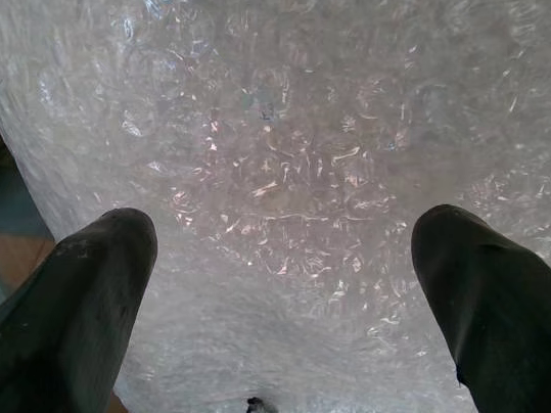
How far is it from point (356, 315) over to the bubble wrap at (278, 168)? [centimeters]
I get 6.3 centimeters.
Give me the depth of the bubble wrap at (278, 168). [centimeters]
Approximately 12.0 centimeters.
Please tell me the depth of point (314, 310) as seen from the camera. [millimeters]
The depth is 148 millimeters.
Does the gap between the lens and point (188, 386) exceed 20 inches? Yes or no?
No.
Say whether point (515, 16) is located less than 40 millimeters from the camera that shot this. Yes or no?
No.
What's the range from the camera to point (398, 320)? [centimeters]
14.4 centimeters, roughly.
